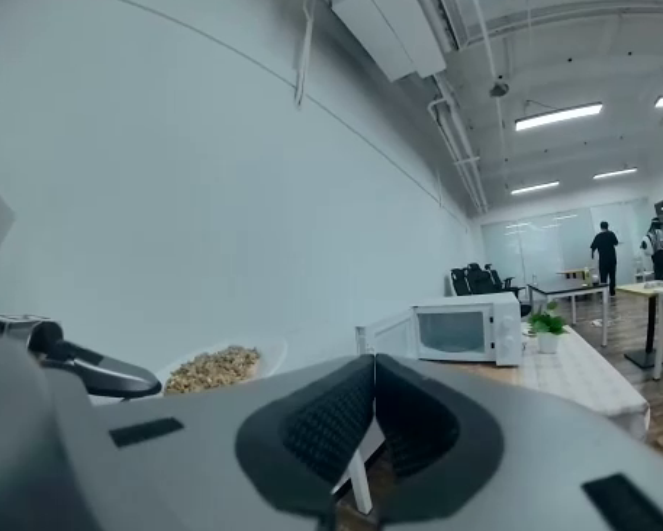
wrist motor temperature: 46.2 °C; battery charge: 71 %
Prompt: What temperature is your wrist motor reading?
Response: My wrist motor is reading 46.2 °C.

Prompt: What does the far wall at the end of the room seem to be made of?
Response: It seems to be made of glass panels.

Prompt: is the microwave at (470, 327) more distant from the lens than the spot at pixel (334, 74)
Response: No

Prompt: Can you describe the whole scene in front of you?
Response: I'm in a large, bright room with pale walls, exposed pipes and strip lights on the ceiling. Near my gripper there is a pale dish of brown, crumbly pieces, and beyond it a white microwave with its door open beside a potted green plant. Further back are black office chairs, some tables and a person in dark clothes facing away.

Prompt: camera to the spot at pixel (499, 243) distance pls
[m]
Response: 4.86

